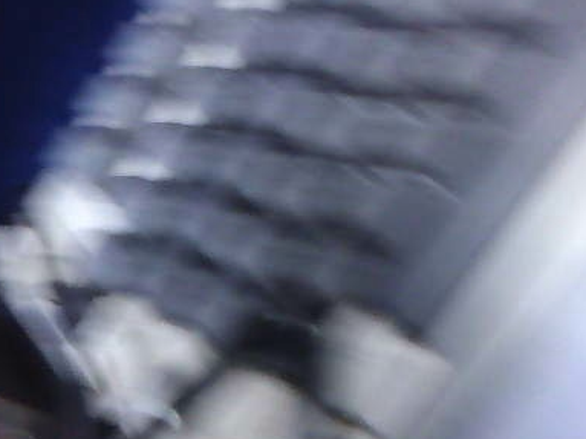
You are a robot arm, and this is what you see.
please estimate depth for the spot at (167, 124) 0.195 meters or so.
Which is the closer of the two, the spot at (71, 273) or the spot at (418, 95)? That would be the spot at (418, 95).
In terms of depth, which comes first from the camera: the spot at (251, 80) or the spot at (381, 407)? The spot at (381, 407), it seems.
